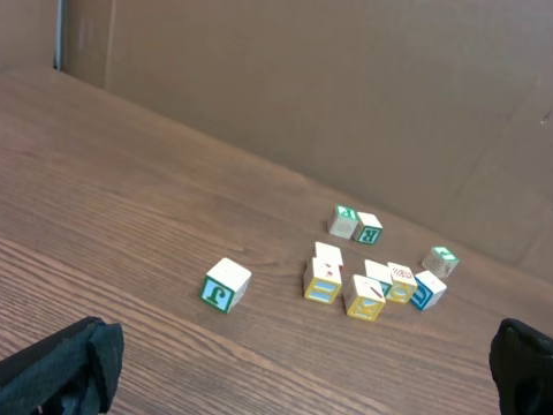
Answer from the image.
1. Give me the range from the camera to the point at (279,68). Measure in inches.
approximately 22.8 inches
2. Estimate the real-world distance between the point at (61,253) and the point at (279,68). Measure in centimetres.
approximately 40.7 centimetres
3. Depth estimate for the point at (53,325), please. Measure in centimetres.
approximately 26.4 centimetres
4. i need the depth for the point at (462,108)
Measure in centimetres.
approximately 52.7 centimetres
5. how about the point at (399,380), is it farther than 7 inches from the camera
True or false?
true
